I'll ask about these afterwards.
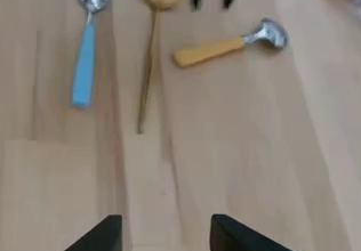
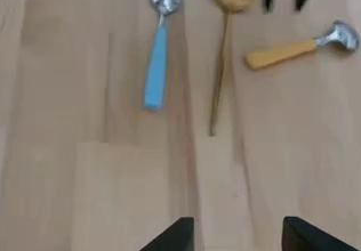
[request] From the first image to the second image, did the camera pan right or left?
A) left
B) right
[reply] A) left
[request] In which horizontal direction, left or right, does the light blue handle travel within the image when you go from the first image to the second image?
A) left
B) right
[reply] B) right
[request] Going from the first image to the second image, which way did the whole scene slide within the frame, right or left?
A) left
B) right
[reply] B) right
